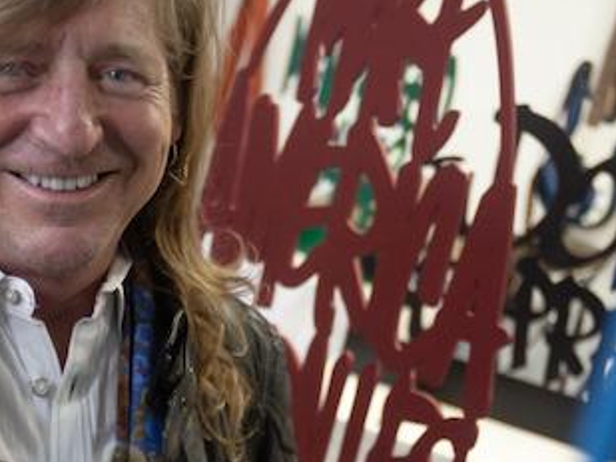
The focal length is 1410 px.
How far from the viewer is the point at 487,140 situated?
5.71 m

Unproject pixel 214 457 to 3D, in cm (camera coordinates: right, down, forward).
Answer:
(-9, 21, 133)

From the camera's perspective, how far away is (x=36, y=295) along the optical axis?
49.3 inches

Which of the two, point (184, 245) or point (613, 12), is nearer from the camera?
point (184, 245)

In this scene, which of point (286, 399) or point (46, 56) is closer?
point (46, 56)

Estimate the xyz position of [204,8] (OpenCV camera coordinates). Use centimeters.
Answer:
(-10, -22, 137)

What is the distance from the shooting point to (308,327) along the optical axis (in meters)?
3.78

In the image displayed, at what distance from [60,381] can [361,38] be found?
45.0 inches

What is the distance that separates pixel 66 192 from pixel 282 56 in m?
5.37

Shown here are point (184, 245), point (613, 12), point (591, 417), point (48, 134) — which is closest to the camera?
point (591, 417)

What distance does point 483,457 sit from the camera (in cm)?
334

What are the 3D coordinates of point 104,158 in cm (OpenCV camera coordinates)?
(-18, -6, 123)

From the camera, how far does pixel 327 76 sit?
2.34 m

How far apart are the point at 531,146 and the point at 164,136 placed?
14.9ft

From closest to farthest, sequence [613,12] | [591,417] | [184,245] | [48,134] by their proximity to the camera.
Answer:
[591,417], [48,134], [184,245], [613,12]

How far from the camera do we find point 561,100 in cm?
557

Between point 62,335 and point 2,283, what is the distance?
76 mm

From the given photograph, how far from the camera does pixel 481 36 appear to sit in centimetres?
570

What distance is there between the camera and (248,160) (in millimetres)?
2428

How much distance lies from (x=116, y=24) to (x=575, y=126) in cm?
448

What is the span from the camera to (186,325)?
4.43ft

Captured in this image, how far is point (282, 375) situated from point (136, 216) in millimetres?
238

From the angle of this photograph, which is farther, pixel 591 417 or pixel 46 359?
pixel 46 359
